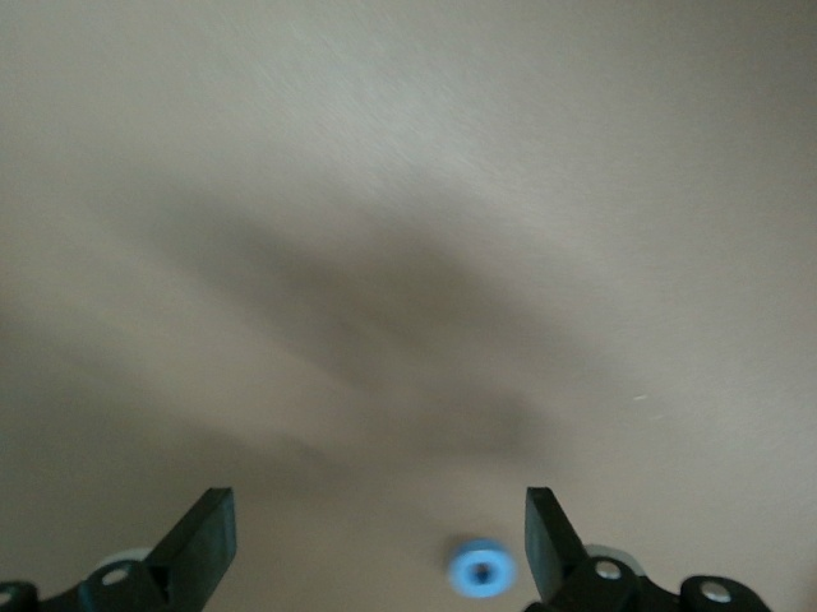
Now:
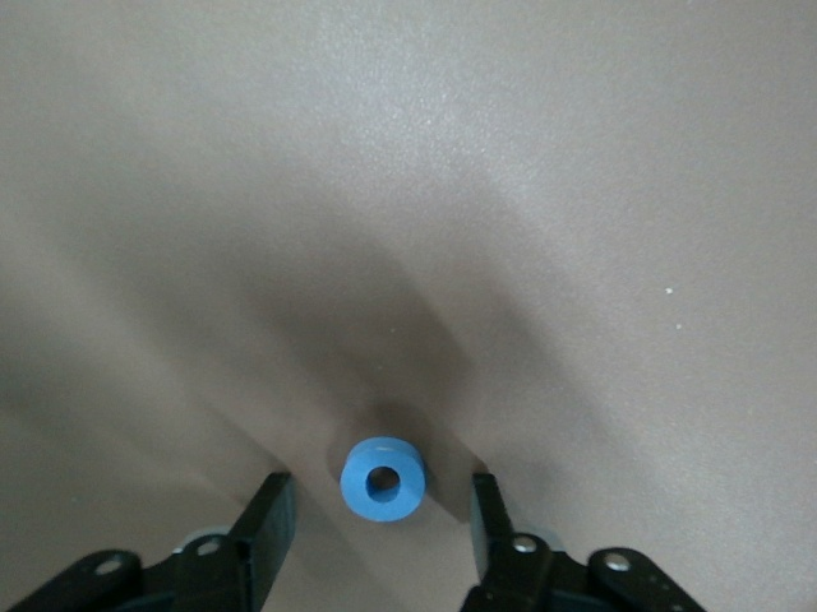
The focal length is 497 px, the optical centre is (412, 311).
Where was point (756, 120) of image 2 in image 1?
[674, 275]
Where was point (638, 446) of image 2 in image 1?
[660, 498]
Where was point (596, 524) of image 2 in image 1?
[647, 555]
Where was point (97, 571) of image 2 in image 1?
on the gripper
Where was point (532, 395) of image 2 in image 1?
[576, 487]
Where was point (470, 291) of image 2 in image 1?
[513, 435]
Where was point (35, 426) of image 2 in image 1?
[257, 593]
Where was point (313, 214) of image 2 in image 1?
[397, 419]
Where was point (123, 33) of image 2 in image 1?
[248, 349]
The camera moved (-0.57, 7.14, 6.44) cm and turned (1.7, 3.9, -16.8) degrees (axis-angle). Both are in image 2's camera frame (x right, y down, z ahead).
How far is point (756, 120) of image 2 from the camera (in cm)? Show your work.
Match in image 1: (674, 275)
Lens distortion: small
Corrected for the turn = (674, 275) rotated by (-1.7, -3.9, 16.8) degrees = (630, 360)
Parallax in y = 360 - 120 = 240 px
Pixels from centre = 360 - 311 = 49 px
Depth = (focal length × move down - pixels from centre × move ahead) / parallax = (497 × 7.14 - 49 × 6.44) / 240 = (3548.58 - 315.56) / 240 = 3233.02 / 240 = 13.5 cm
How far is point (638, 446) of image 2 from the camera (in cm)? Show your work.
Match in image 1: (660, 498)
Lens distortion: small
Corrected for the turn = (660, 498) rotated by (-1.7, -3.9, 16.8) degrees = (558, 568)
Parallax in y = 568 - 446 = 122 px
Pixels from centre = 568 - 311 = 257 px
Depth = (focal length × move down - pixels from centre × move ahead) / parallax = (497 × 7.14 - 257 × 6.44) / 122 = (3548.58 - 1655.08) / 122 = 1893.5 / 122 = 15.5 cm
